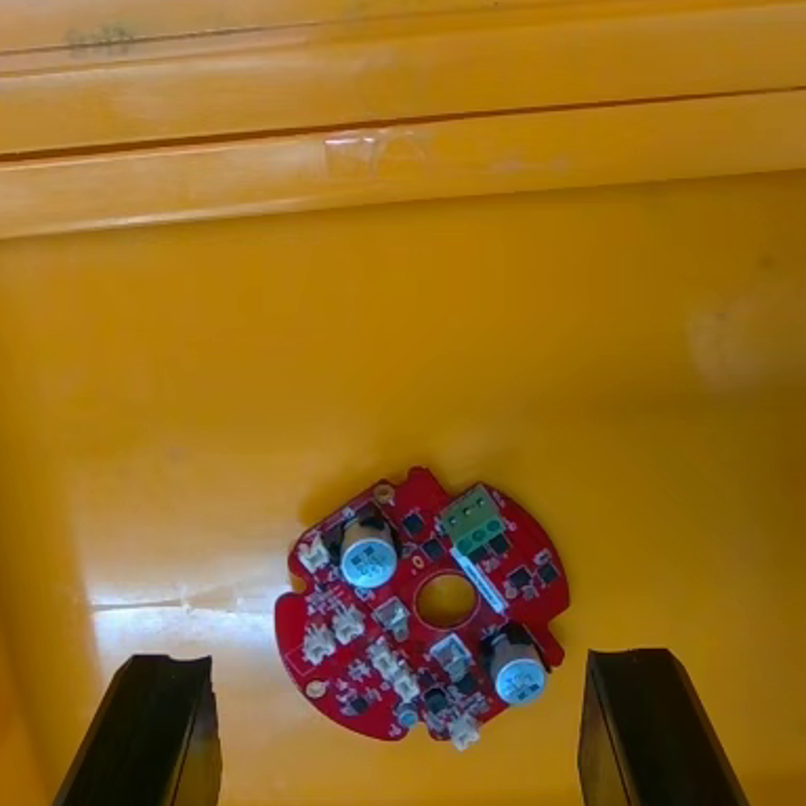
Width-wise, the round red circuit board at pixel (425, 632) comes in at ninety-one millimetres.
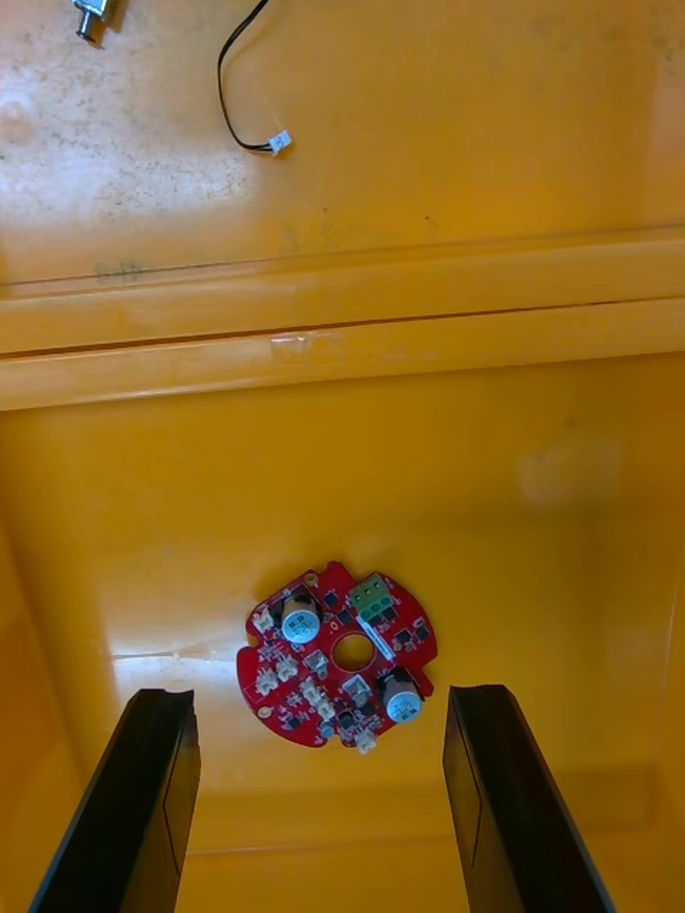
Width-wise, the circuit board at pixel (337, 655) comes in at ninety-one millimetres.
